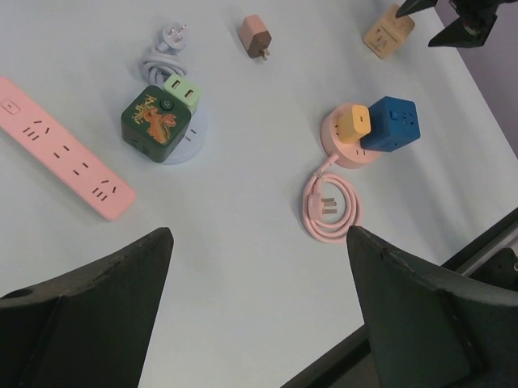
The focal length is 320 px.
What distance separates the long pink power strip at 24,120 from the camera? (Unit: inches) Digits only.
13.6
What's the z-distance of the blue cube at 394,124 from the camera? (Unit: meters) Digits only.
0.440
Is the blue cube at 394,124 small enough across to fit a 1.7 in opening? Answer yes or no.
no
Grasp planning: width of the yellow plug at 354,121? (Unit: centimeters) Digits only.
4.7
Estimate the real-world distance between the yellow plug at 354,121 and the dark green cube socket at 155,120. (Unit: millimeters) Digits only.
267
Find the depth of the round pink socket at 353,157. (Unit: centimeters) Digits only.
48.1
